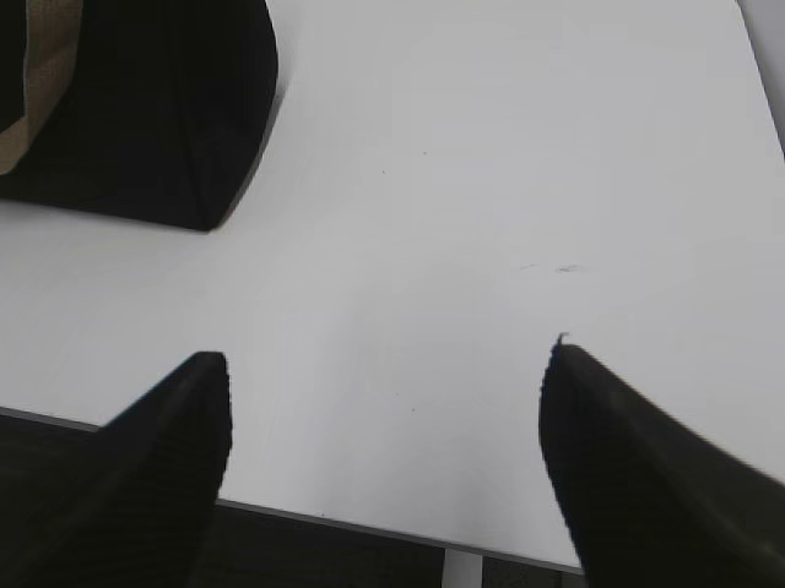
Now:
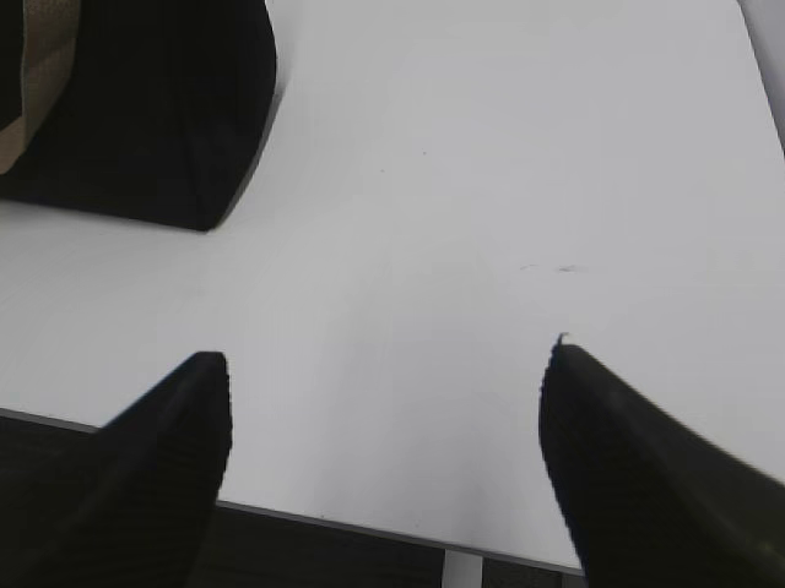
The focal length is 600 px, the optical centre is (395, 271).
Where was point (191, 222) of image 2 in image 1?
[193, 222]
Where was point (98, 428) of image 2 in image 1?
[100, 427]
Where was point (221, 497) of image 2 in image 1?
[222, 496]
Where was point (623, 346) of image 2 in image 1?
[623, 346]
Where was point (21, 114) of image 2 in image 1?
[23, 115]
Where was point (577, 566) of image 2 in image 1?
[577, 565]
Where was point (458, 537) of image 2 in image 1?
[458, 536]
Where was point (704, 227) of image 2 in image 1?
[704, 227]
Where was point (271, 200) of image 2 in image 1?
[272, 200]
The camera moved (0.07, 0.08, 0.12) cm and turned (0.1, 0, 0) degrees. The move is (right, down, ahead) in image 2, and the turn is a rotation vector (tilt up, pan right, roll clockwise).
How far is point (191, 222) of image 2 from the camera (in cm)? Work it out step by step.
In image 1: (193, 222)
Lens distortion: small
With the camera's turn undone = (193, 222) rotated by (-0.1, 0, 0) degrees = (193, 223)
Disparity in x = 193 - 191 = 2 px, too small to triangulate
Depth ≈ 38.3 cm
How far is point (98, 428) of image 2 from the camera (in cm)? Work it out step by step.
In image 1: (100, 427)
Lens distortion: small
With the camera's turn undone = (100, 427) rotated by (-0.1, 0, 0) degrees = (100, 428)
Disparity in x = 100 - 98 = 2 px, too small to triangulate
Depth ≈ 31.9 cm
